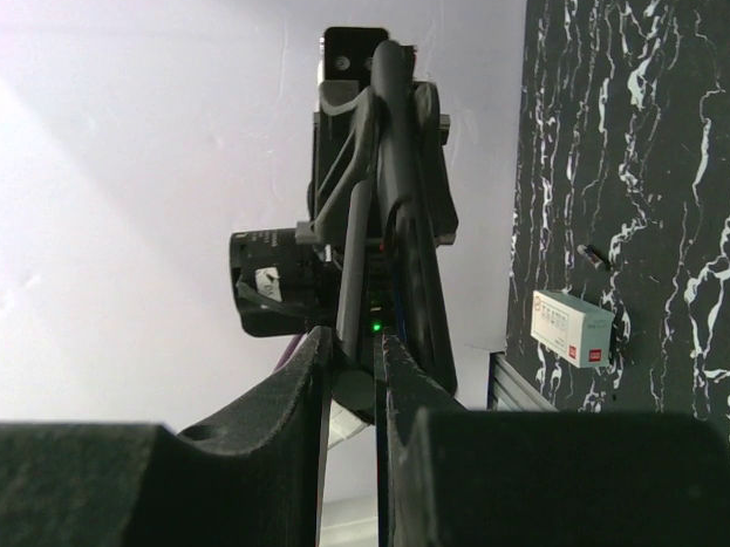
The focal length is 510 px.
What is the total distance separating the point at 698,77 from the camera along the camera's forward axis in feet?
1.237

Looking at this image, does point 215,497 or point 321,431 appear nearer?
point 215,497

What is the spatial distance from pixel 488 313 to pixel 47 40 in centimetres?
69.1

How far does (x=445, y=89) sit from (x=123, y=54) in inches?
16.58

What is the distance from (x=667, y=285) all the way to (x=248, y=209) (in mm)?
514

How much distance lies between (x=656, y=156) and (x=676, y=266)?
9.7cm

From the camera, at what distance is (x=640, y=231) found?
447 mm

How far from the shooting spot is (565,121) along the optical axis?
57.7cm

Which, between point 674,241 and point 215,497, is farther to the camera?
point 674,241

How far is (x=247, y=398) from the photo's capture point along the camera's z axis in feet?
0.300

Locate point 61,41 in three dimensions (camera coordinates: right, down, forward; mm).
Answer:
(-377, -288, 639)

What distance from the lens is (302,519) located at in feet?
0.265

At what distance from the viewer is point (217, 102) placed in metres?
0.674

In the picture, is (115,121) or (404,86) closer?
(404,86)

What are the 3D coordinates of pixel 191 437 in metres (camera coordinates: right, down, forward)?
(-0.026, 0.025, 0.077)

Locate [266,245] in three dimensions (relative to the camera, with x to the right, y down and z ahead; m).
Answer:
(-0.062, -0.018, 0.326)

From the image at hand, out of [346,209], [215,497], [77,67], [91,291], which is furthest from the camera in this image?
[91,291]

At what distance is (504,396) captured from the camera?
30.11 inches

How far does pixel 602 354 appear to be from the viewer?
0.489 metres

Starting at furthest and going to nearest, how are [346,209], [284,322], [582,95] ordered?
[582,95]
[284,322]
[346,209]

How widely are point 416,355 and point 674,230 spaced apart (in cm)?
36.2

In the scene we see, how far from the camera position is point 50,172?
66.9 centimetres

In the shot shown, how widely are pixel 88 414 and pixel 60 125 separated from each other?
400 mm
